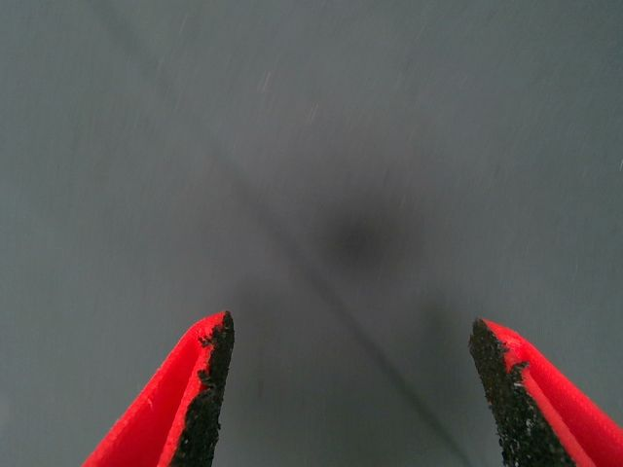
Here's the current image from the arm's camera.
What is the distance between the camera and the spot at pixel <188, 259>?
It's roughly 0.142 m from the lens.
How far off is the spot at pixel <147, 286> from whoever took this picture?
It's about 0.142 m away.
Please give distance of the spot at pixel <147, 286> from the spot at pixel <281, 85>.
Approximately 0.090 m.
